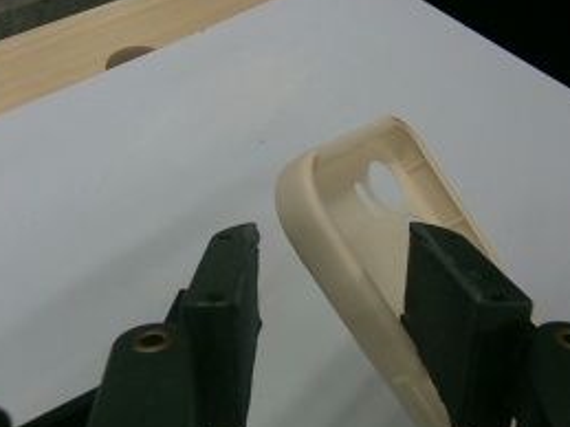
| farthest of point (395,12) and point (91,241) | point (395,12) |
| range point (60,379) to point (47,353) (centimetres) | 1.4 |
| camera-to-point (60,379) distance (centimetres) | 20.8 |
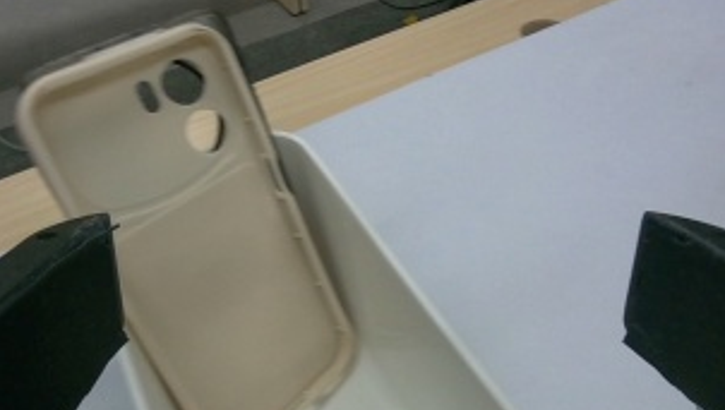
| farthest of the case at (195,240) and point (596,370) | point (596,370) |
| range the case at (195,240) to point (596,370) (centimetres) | 19.8 |
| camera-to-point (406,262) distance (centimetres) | 29.8 |
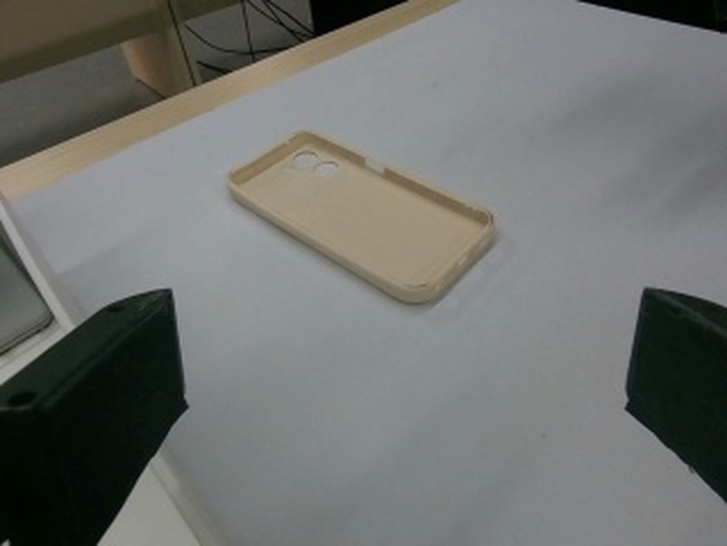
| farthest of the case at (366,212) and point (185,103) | point (185,103) |
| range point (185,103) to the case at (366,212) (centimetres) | 27.1 |
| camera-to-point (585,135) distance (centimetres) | 35.9 |
